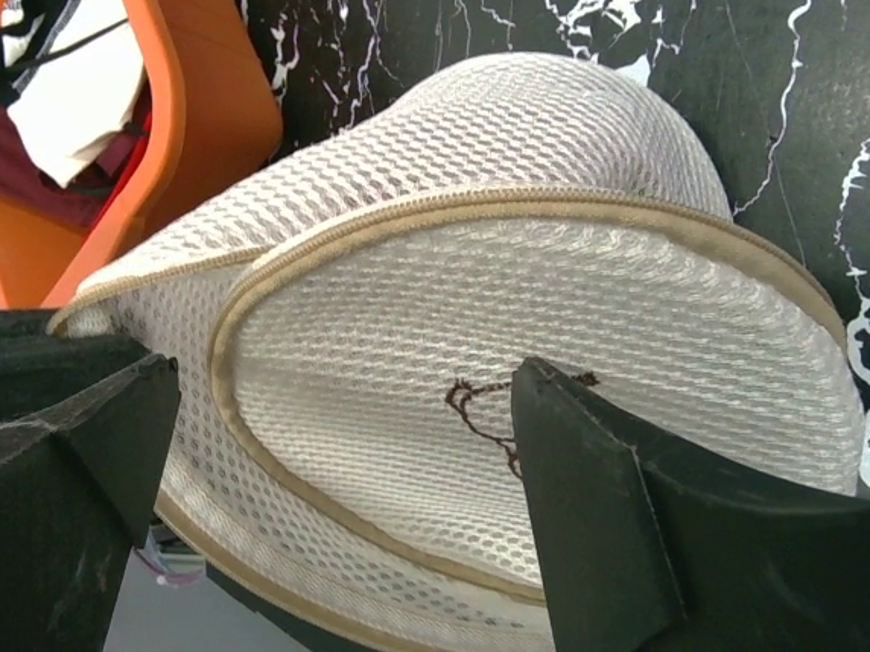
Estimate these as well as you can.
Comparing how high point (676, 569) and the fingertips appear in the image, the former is lower.
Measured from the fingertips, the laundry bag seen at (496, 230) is 4.8 centimeters away.
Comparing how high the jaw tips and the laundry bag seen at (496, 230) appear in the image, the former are lower.
